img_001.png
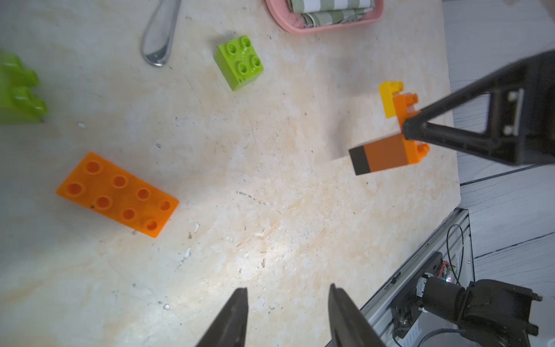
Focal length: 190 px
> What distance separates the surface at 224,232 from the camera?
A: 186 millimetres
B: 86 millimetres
A: 186 millimetres
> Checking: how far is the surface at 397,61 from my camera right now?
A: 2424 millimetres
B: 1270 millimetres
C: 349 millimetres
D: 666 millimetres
C: 349 millimetres
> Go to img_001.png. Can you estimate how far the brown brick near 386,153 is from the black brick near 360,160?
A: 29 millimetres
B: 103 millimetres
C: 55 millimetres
A: 29 millimetres
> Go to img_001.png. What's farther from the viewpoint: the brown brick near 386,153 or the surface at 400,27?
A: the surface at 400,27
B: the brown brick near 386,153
A: the surface at 400,27
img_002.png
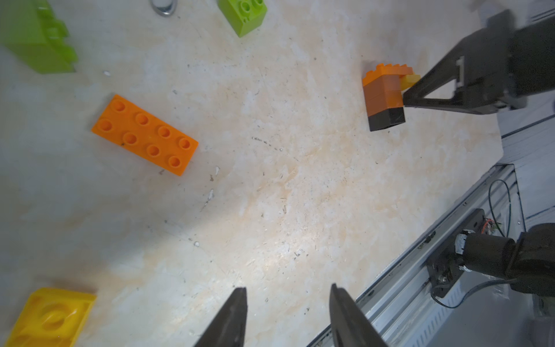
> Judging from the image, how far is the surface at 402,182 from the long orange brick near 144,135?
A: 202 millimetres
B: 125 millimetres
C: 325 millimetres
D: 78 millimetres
C: 325 millimetres
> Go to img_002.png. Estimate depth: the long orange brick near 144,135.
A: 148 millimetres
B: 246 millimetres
A: 148 millimetres
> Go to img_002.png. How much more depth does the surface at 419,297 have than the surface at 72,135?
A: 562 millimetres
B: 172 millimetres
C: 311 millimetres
B: 172 millimetres
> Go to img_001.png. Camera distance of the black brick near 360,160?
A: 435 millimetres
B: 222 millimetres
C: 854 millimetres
B: 222 millimetres
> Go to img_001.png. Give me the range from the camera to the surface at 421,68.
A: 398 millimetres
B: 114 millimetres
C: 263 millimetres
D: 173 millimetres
A: 398 millimetres
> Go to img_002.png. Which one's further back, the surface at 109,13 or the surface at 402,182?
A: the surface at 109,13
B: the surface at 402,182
B: the surface at 402,182
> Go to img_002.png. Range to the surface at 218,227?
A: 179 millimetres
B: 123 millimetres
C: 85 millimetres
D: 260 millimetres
A: 179 millimetres
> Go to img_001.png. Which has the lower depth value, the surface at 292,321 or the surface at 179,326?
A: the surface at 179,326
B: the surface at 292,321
A: the surface at 179,326
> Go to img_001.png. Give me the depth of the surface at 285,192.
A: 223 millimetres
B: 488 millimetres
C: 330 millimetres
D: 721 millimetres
A: 223 millimetres
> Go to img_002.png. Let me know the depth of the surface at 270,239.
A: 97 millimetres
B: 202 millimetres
B: 202 millimetres
